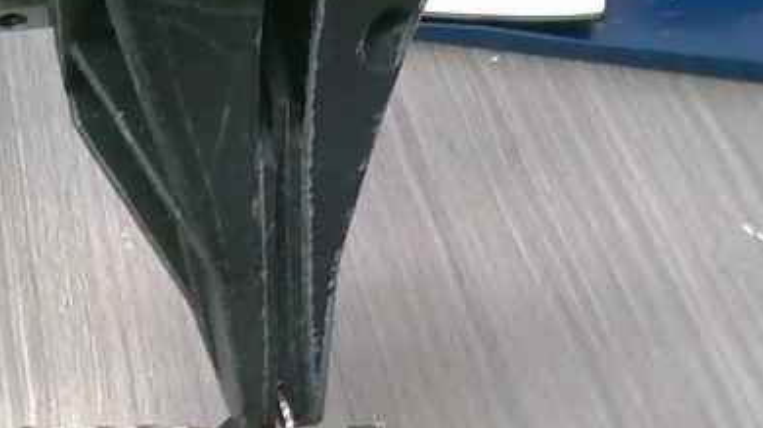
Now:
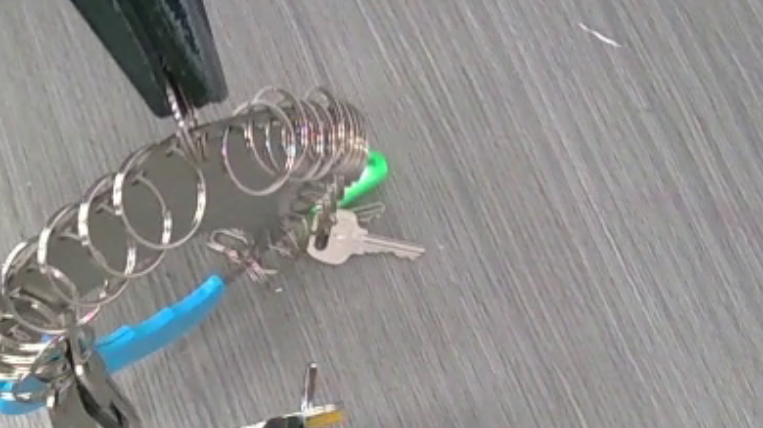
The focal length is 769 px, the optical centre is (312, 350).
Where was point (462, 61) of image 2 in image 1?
[609, 263]
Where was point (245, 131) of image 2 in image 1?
moved
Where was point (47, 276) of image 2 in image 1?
moved
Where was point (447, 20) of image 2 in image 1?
[593, 220]
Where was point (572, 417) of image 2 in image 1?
out of view
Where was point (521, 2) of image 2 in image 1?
[675, 203]
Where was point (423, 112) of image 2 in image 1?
[565, 316]
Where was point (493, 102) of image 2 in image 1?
[644, 308]
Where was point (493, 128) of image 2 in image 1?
[644, 336]
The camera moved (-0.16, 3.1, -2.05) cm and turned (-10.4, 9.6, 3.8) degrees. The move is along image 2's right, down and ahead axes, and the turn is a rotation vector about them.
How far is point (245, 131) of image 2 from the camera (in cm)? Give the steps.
In image 1: it moved, so can't triangulate
Depth by eye ≈ 17.5 cm
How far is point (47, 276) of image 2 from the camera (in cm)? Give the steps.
In image 1: it moved, so can't triangulate
Depth by eye ≈ 16.1 cm
